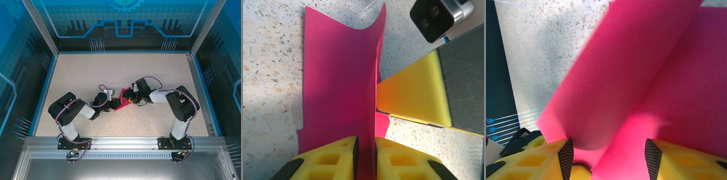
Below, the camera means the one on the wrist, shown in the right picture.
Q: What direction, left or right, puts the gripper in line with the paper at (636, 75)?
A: right
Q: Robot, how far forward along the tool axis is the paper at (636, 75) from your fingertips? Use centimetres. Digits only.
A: 0.7
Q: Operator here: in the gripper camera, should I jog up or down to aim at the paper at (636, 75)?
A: up
